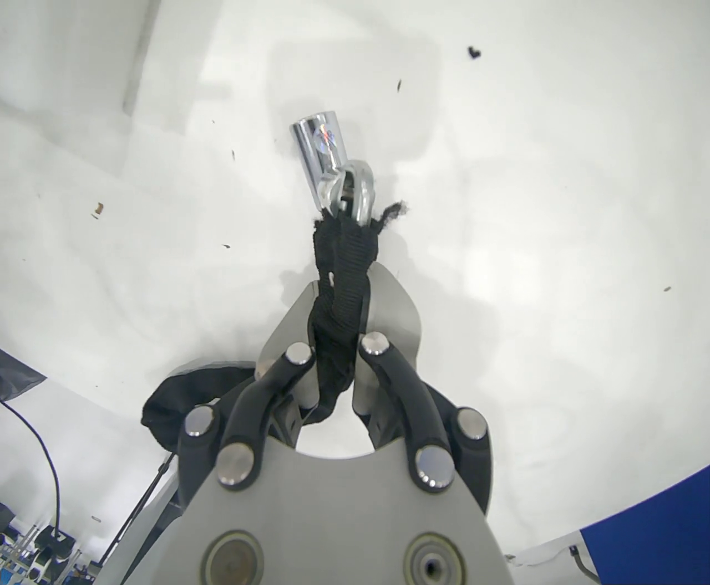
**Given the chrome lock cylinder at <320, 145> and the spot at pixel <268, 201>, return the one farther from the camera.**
the spot at pixel <268, 201>

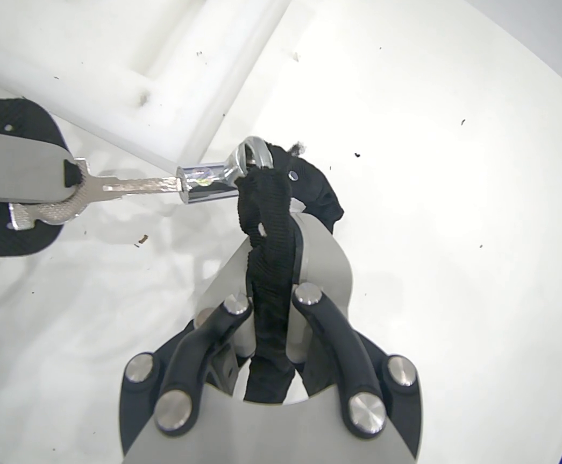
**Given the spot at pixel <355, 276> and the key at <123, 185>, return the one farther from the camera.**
the spot at pixel <355, 276>

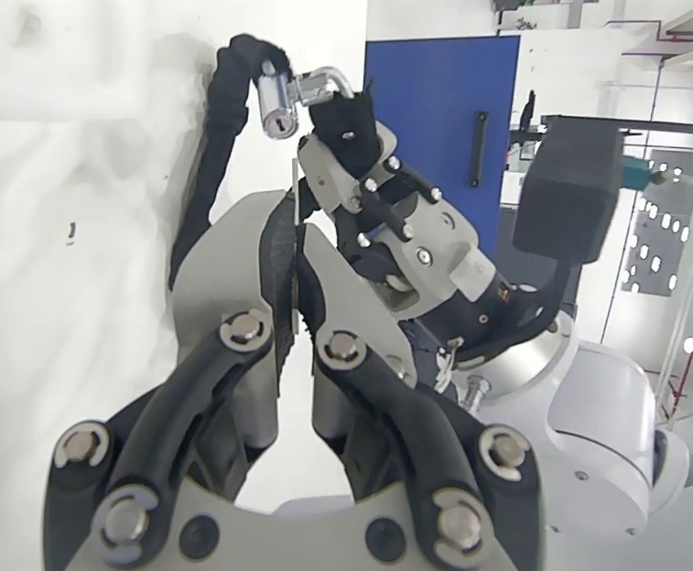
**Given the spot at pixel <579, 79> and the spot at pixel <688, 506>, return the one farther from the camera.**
the spot at pixel <579, 79>

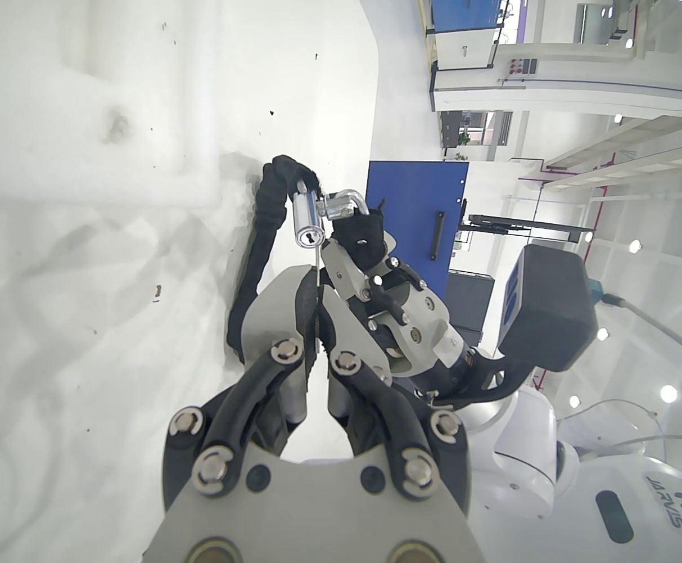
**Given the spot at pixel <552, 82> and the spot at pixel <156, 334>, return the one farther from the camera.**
the spot at pixel <552, 82>

